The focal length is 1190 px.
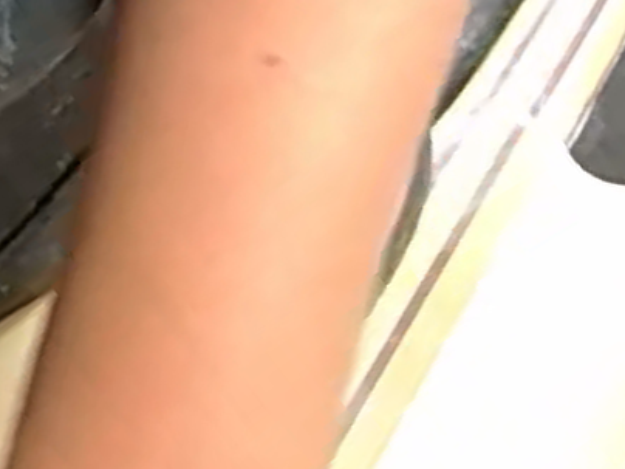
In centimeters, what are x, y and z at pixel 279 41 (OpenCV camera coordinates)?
(-0.6, -3.8, 23.7)

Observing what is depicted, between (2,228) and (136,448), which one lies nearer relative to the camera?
(136,448)

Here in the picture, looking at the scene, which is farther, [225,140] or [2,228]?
[2,228]

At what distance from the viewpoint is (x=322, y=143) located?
23.6 cm

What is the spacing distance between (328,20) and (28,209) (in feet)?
0.550

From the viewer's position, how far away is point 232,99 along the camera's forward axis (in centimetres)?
23.6

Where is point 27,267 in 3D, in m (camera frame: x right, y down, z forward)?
(-0.093, 0.011, 0.406)

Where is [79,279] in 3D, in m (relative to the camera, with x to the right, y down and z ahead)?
(-0.044, 0.009, 0.236)

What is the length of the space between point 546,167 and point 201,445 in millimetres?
299

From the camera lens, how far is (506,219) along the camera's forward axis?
487 millimetres

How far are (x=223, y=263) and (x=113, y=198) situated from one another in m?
0.025

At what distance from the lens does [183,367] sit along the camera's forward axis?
9.06 inches

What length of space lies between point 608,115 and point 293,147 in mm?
398

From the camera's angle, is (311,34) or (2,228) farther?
(2,228)

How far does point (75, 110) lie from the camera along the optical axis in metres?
0.355

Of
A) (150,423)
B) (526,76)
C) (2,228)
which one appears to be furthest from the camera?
(526,76)

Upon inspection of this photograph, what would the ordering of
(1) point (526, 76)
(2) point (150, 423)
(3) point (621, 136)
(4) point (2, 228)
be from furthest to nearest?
(3) point (621, 136) > (1) point (526, 76) > (4) point (2, 228) > (2) point (150, 423)

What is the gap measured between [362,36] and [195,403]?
0.080 m

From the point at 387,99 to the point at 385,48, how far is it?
1.0 cm

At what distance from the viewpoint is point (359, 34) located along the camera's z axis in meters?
0.241

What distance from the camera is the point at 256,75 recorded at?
0.777 feet

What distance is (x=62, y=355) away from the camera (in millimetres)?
236

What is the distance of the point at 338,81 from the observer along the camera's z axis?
23.8 centimetres
